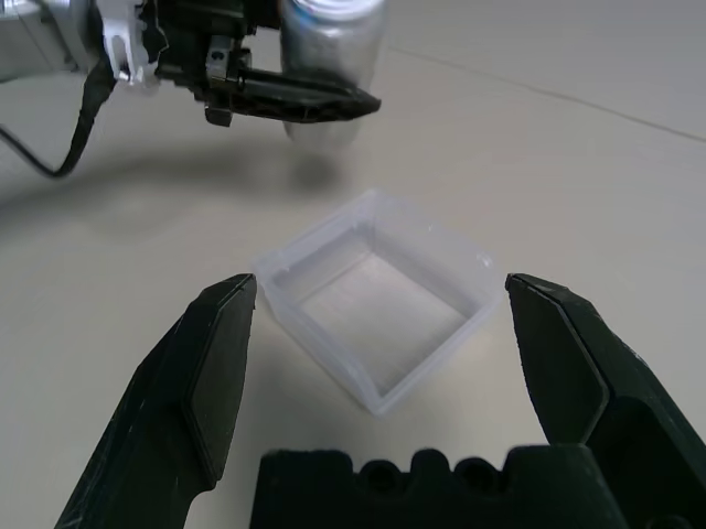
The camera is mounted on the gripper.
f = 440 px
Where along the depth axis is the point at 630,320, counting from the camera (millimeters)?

It's roughly 255 mm from the lens.

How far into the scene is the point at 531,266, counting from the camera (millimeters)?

It's 292 mm away.

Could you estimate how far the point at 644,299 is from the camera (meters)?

Somewhere near 0.264 m.

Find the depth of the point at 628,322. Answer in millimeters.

That's 254 mm.

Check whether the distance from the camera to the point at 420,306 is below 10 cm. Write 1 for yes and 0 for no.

0

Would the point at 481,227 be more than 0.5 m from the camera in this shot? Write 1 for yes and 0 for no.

0

